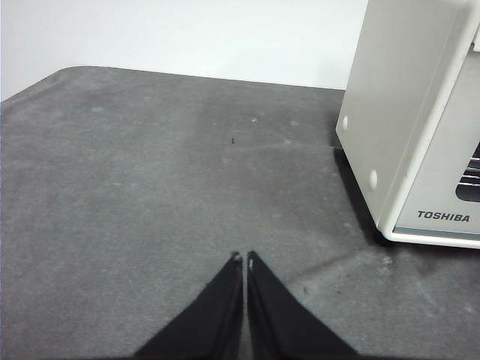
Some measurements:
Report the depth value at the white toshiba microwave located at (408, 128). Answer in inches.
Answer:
9.6 inches
